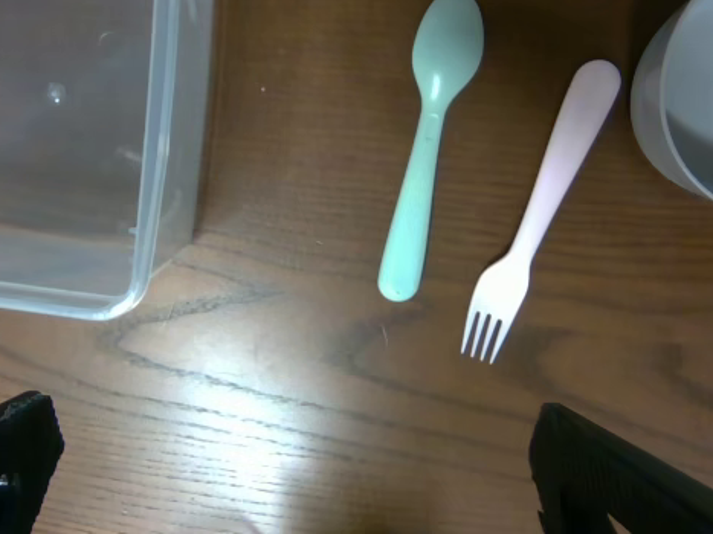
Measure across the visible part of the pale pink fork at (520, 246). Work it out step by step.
Real size ≈ 16.0 cm
Endpoints: (470, 355), (607, 63)
Size in pixels = sqrt((607 - 470)^2 + (355 - 63)^2) = 323 px
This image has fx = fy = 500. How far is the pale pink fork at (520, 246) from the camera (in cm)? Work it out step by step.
Distance from the camera = focal length * real size / size in pixels = 500 * 16.0 / 323 = 24.8 cm
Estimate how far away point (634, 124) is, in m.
0.242
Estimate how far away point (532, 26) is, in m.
0.243
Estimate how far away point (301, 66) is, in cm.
25.8
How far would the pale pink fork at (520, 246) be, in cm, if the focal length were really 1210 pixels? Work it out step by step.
Distance from the camera = focal length * real size / size in pixels = 1210 * 16.0 / 323 = 59.9 cm
